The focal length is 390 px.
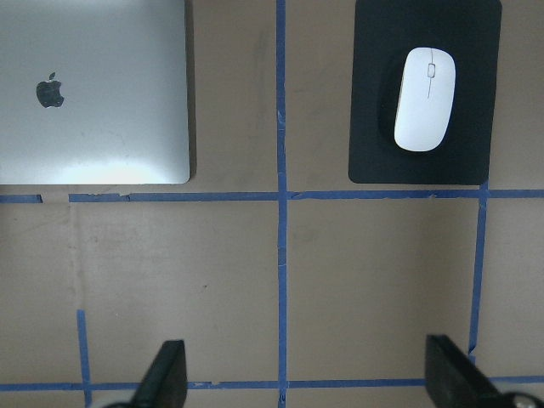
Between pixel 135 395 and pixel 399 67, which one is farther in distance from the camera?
pixel 399 67

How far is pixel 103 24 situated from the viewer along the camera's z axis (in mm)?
427

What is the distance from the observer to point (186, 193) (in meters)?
0.460

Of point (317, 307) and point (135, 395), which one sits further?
point (317, 307)

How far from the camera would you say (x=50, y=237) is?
0.464 metres

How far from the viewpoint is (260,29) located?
436 millimetres

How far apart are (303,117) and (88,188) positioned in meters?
0.262

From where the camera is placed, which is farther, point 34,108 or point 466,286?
point 466,286

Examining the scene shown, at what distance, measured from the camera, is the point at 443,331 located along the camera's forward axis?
49.1 cm

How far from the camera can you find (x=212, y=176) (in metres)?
0.458

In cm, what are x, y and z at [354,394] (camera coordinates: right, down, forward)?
(9.8, 24.7, 50.1)

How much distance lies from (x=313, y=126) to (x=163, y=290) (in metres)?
0.265

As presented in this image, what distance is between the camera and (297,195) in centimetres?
46.3

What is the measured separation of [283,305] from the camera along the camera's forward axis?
18.97 inches

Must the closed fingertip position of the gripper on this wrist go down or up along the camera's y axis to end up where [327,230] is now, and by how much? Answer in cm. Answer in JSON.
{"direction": "up", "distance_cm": 2.5}

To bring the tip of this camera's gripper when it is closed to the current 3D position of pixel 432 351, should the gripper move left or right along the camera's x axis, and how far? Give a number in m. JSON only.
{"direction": "right", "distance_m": 0.044}

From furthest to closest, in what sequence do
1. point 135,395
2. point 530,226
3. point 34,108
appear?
point 530,226 > point 34,108 > point 135,395

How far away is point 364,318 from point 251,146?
0.825ft

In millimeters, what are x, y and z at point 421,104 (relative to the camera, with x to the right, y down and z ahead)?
(157, -106, 427)

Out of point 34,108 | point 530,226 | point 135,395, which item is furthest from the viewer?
point 530,226

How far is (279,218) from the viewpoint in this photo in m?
0.466

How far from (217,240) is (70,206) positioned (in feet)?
0.578

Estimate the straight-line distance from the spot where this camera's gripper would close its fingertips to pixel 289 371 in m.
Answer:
0.368

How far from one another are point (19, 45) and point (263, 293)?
15.42 inches

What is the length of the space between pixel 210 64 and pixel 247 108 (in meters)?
0.064

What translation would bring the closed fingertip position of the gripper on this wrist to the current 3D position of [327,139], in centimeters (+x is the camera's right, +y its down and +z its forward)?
(4.8, -13.1, 29.4)

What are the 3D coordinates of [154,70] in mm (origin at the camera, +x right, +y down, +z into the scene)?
(-136, -145, 435)
